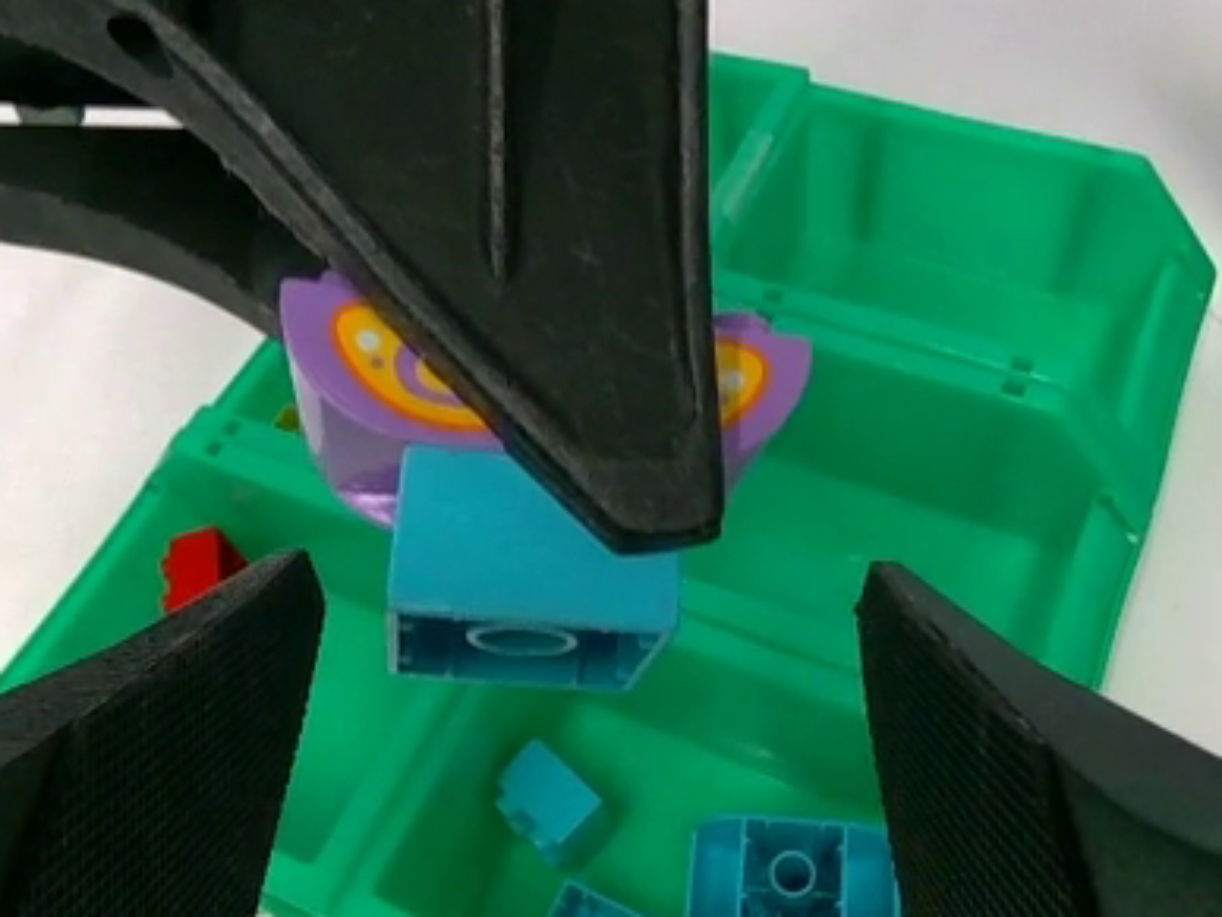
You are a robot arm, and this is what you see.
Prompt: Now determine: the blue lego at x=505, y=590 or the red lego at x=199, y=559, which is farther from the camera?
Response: red lego

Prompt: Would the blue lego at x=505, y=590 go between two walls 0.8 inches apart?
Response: No.

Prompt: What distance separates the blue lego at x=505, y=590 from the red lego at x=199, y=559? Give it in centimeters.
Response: 35.0

